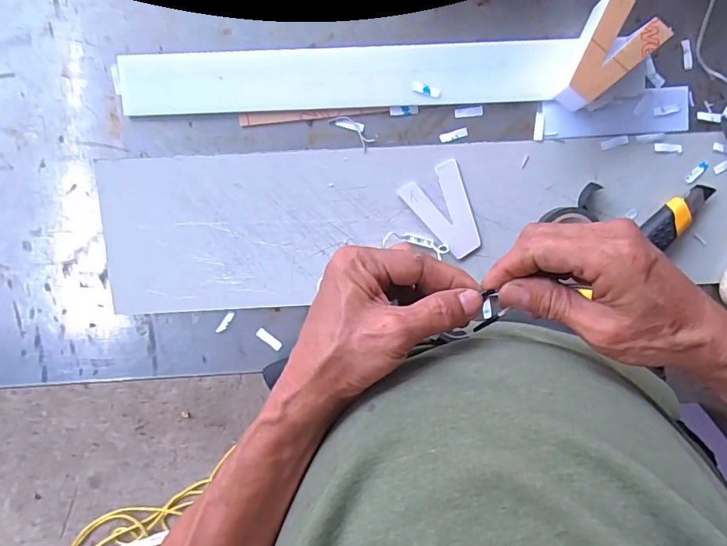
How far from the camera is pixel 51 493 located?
1317mm

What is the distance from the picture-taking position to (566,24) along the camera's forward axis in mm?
408

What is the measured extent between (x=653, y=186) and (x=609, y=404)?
25.9 centimetres

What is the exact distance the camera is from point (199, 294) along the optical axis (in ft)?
1.478

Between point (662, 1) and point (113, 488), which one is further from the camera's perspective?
point (113, 488)

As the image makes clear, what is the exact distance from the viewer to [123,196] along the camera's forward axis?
0.445m

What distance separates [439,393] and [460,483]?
0.172ft

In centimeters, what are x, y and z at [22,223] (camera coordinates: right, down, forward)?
(-30.0, -4.4, 45.4)

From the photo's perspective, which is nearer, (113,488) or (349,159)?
(349,159)

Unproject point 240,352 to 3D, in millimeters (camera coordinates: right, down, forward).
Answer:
(-113, 74, 458)

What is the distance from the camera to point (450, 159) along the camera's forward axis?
0.419 metres

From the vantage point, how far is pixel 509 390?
0.834 ft

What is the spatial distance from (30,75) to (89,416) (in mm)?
1071

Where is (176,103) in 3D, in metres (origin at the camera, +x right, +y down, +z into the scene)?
(-0.160, -0.147, 0.432)

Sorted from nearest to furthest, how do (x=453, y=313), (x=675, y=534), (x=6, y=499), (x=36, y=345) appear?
(x=675, y=534), (x=453, y=313), (x=36, y=345), (x=6, y=499)

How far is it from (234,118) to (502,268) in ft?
0.921

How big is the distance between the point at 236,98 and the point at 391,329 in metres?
0.275

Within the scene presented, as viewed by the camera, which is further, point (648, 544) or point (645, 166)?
point (645, 166)

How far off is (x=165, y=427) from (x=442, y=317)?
1213 mm

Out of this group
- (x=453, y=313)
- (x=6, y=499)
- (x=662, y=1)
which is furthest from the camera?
(x=6, y=499)

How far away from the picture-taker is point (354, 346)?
0.268 metres

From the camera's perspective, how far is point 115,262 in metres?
0.453

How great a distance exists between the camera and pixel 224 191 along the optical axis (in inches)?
17.24
